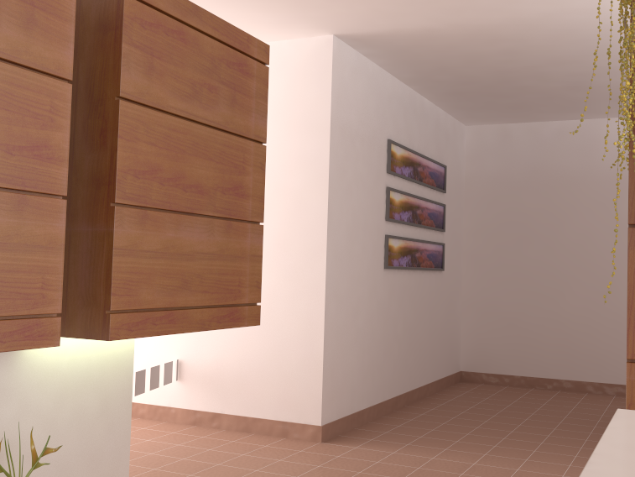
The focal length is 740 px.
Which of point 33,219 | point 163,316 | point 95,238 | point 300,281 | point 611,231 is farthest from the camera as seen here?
point 611,231

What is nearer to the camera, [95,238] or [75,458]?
[95,238]

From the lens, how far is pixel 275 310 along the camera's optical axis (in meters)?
4.69

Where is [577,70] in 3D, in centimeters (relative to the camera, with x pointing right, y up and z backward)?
(183, 119, -516)

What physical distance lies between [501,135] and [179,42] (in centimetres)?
500

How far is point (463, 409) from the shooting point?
5.68m

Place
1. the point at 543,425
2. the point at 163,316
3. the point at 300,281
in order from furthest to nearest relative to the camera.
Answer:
the point at 543,425 → the point at 300,281 → the point at 163,316

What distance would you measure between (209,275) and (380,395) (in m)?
2.83

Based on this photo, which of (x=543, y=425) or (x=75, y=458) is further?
(x=543, y=425)

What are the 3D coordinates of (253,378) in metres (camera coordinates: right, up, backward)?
(-0.40, -0.88, -4.74)

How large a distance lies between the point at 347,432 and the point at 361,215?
4.68 feet

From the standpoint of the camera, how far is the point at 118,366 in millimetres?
2944

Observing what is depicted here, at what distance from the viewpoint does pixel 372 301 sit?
17.1ft

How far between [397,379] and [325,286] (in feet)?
4.76

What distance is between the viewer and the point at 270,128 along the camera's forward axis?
4779 mm

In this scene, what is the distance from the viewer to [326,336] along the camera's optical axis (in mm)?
4565

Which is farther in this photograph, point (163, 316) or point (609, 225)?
point (609, 225)

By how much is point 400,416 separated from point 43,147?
384 cm

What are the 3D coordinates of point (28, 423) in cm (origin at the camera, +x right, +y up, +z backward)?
(-97, -62, -256)

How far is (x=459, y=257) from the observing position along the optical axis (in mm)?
7102

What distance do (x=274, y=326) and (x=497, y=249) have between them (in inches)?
123

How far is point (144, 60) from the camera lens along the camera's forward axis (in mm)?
2503

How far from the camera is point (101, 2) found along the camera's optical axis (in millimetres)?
2458
